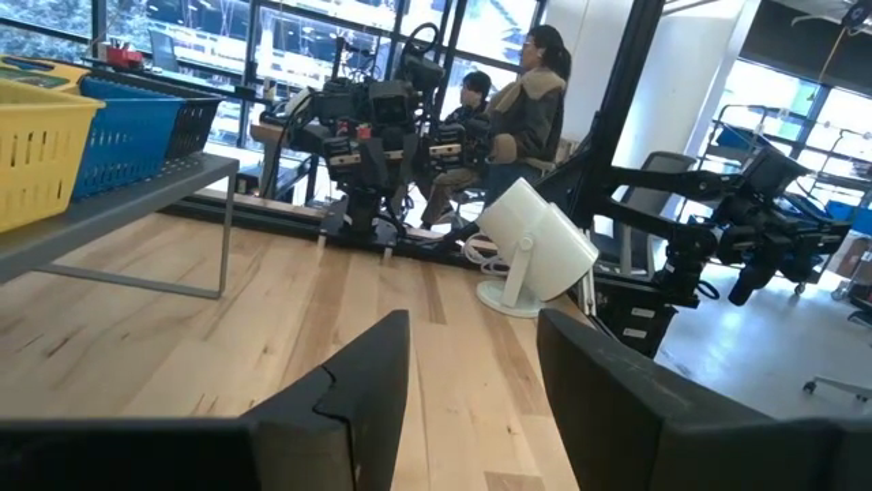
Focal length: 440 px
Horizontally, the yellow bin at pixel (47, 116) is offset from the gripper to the left.
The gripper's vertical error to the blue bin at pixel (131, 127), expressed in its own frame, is 3 cm up.
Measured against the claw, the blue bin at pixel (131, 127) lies left.
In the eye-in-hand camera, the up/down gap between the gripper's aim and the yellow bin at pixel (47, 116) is 5 cm up.
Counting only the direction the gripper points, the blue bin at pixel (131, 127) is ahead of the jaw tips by 18 cm.
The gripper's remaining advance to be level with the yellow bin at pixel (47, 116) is 9 cm.
